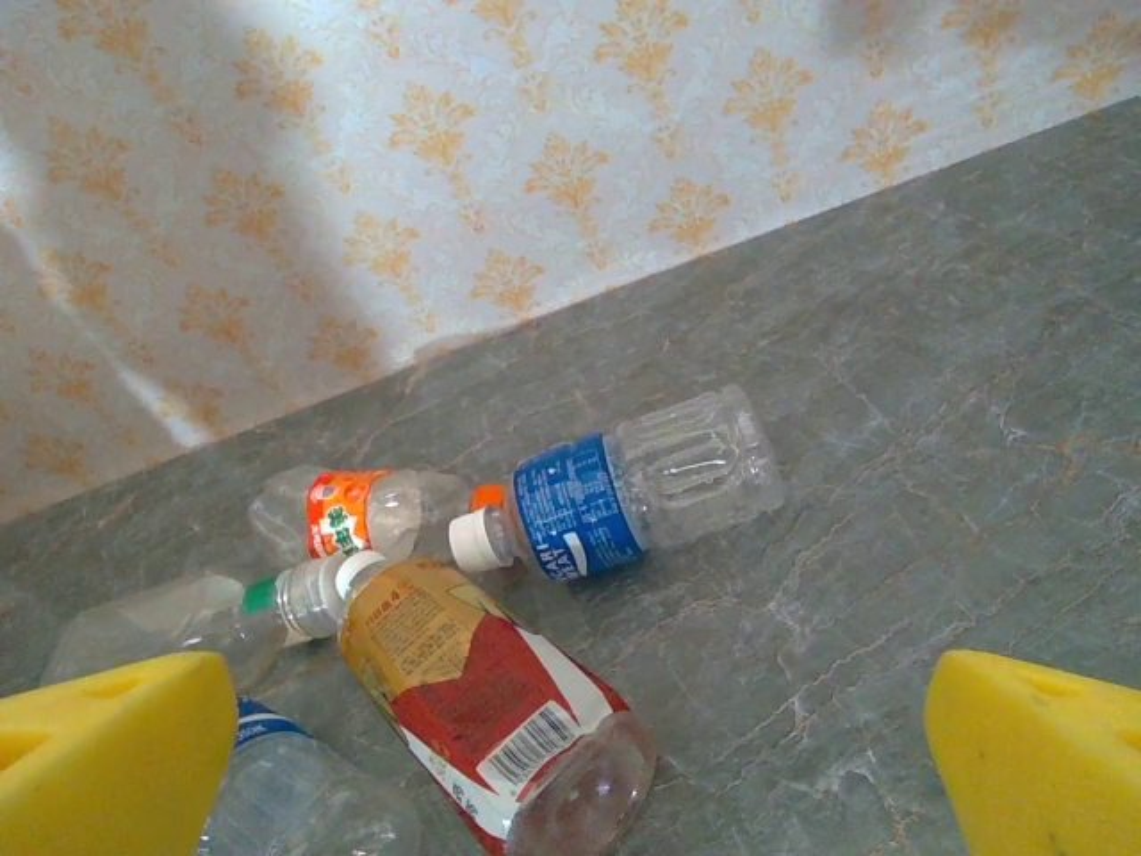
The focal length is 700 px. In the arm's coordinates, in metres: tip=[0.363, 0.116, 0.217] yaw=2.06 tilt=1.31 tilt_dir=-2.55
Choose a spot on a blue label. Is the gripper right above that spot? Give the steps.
Blue label: pixel (580, 534)
Spot straight below the gripper: below the picture
Gap right in the picture ≈ -0.058 m
Gap up in the picture ≈ 0.155 m
Picture right, in the arm's axes = (cos(yaw), sin(yaw)) = (cos(2.06), sin(2.06)) = (-0.470, 0.883)
Picture up, in the arm's axes = (-sin(yaw), cos(yaw)) = (-0.883, -0.470)
Move = gap right * picture right + gap up * picture up = -0.058 * (-0.470, 0.883) + 0.155 * (-0.883, -0.470) = (-0.110, -0.124) m
New position = tip + move = (0.363, 0.116) + (-0.110, -0.124) = (0.253, -0.008) m
Length of the move = sqrt((-0.110)^2 + (-0.124)^2) = 0.166 m
Lined up (within 0.02 m)? 0.166 >= 0.02, so no
